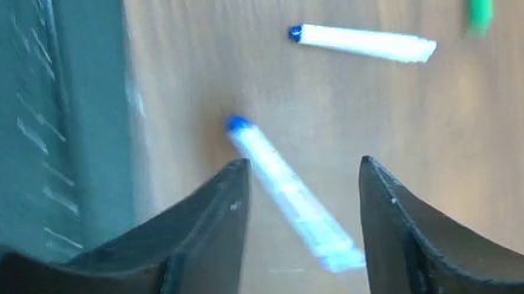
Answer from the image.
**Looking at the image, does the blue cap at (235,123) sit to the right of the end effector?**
no

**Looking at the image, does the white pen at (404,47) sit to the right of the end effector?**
yes

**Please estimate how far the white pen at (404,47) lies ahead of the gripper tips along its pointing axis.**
11.5 centimetres

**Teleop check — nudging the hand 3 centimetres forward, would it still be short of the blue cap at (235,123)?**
yes

